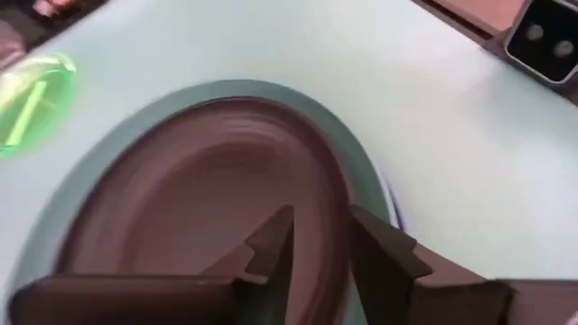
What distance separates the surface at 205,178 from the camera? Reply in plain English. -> Estimated at 20.2 centimeters.
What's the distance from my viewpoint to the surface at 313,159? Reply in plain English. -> Roughly 17.5 centimeters from the viewpoint.
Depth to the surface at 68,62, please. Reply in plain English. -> Its depth is about 36.4 centimeters.
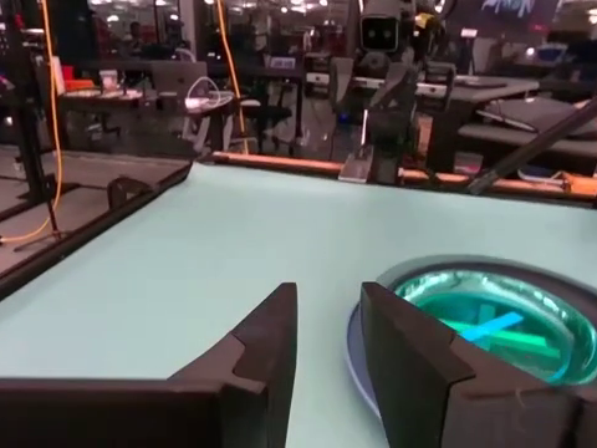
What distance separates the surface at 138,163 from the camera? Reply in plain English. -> Estimated at 361.0 centimeters.
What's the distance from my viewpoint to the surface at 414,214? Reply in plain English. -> Roughly 61.7 centimeters from the viewpoint.
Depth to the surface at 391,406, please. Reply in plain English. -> Its depth is about 8.2 centimeters.
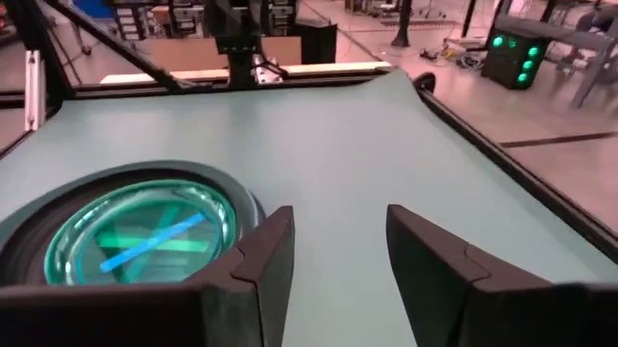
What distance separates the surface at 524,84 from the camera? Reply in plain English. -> Estimated at 314.5 centimeters.
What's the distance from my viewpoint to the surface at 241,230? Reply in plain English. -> Roughly 30.5 centimeters from the viewpoint.
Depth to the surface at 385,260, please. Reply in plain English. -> Its depth is about 31.8 centimeters.
